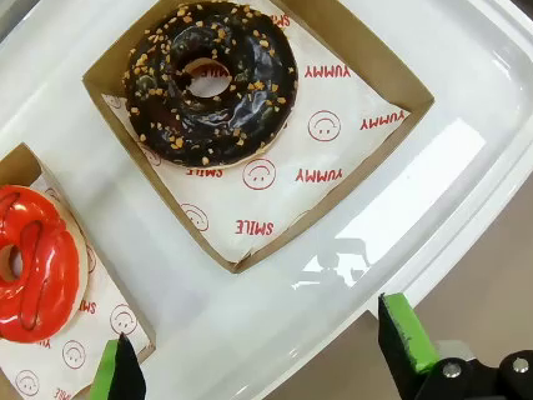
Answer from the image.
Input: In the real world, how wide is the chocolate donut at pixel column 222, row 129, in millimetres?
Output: 89 mm.
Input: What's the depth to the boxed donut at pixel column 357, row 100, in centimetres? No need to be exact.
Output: 23 cm.
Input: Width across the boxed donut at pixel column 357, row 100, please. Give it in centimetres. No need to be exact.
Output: 14 cm.
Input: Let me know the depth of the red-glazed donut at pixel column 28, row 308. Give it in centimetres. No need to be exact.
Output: 23 cm.
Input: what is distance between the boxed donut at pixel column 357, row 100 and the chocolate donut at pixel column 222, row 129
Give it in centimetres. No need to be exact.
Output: 7 cm.
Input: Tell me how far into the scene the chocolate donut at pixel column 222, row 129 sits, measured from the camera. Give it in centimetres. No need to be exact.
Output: 22 cm.
